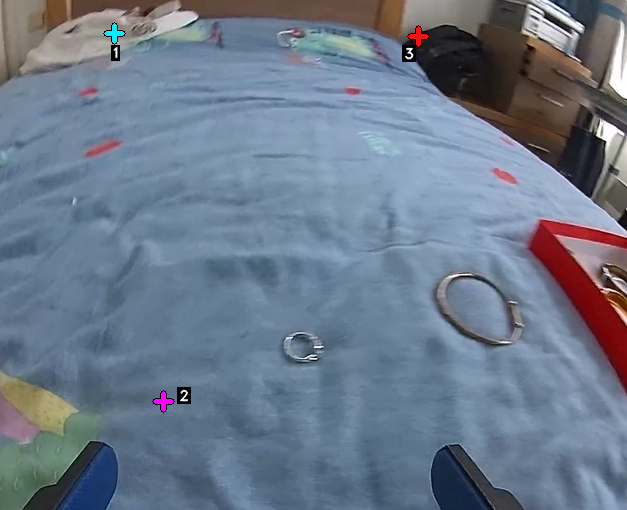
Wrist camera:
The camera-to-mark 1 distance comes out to 102.2 centimetres.
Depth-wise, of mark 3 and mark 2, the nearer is mark 2.
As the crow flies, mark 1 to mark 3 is 128.7 centimetres.
